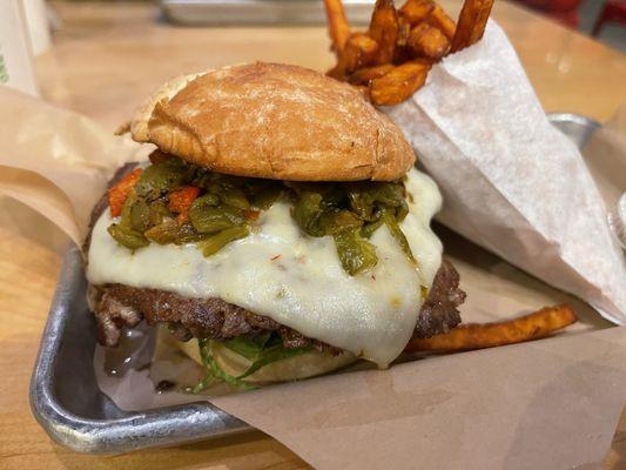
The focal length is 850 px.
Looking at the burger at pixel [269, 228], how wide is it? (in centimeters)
13.1 centimeters
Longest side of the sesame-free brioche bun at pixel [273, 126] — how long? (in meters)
0.097 meters
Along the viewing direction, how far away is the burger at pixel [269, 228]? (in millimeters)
315 millimeters
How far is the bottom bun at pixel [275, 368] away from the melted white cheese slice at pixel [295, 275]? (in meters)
0.041 meters
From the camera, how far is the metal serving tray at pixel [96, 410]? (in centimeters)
31.5 centimeters
